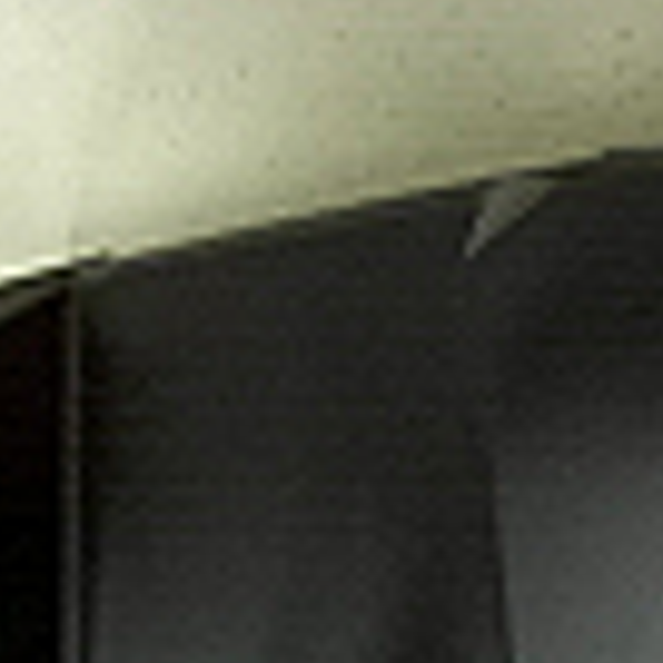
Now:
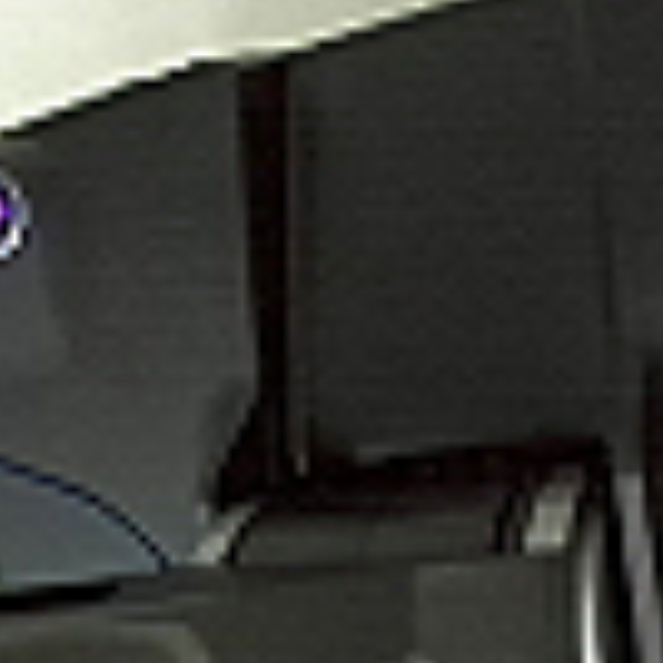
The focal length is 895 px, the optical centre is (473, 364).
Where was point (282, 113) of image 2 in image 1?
[57, 375]
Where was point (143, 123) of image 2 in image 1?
out of view
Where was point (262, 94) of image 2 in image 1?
[15, 356]
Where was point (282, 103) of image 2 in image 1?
[56, 359]
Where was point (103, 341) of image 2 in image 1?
out of view
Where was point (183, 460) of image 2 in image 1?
out of view
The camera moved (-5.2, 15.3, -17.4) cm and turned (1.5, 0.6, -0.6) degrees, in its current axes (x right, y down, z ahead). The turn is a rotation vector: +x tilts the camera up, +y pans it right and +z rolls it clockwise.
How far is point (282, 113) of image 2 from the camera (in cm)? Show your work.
In image 1: (57, 375)
Lens distortion: small
With the camera's turn undone = (57, 375) rotated by (-1.5, -0.6, 0.6) degrees = (45, 394)
Parallax in y = 394 − 113 = 281 px
Pixels from centre = 394 − 364 = 30 px
Depth = (focal length × move down − pixels from centre × move ahead) / parallax = (895 × 15.3 − 30 × (-17.4)) / 281 = (13693.5 − (-522)) / 281 = 14215.5 / 281 = 50.6 cm
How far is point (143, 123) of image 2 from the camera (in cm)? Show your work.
In image 1: out of view, so can't triangulate
Depth by eye ≈ 49.7 cm
